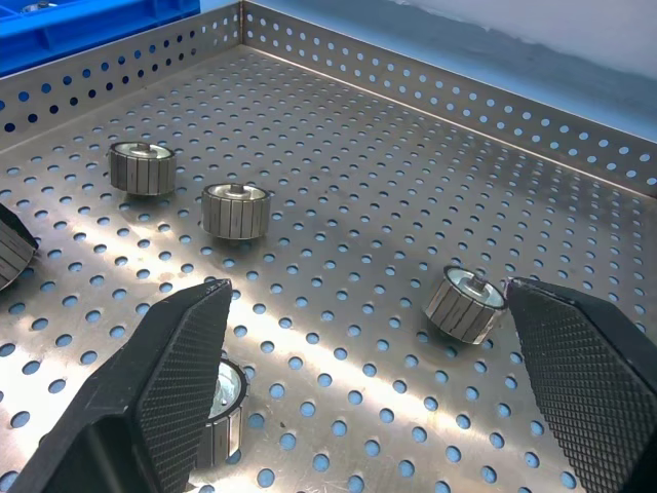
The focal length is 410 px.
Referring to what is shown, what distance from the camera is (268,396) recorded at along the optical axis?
7.22 inches

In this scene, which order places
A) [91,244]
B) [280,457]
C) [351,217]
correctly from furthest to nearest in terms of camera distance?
[351,217] > [91,244] > [280,457]

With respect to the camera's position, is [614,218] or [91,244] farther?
[614,218]

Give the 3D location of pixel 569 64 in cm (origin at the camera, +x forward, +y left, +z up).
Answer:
(57.1, -35.6, 25.5)

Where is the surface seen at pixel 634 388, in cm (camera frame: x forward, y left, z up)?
(6.1, -4.8, -2.2)

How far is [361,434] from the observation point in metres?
0.179

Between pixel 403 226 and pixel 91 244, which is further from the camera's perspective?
pixel 403 226

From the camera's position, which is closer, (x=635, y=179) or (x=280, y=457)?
(x=280, y=457)

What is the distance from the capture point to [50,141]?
0.296 meters

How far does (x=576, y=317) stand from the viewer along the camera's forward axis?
75 mm

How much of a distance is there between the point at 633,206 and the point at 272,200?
1.053 feet

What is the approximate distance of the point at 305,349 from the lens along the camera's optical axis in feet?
0.669

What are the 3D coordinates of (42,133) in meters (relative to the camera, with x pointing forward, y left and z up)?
(0.300, 0.206, 0.082)

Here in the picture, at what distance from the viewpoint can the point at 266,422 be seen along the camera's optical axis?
6.88 inches

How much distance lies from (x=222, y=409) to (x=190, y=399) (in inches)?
3.47

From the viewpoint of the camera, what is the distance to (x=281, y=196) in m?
0.289

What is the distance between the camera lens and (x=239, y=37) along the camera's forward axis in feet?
1.494

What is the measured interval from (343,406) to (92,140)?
0.265 m

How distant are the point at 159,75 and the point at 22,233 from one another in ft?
0.761

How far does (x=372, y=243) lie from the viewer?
0.887 feet

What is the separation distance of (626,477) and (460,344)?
0.533 feet

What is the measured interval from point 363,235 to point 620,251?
8.14 inches

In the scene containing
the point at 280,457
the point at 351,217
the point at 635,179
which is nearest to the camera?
the point at 280,457
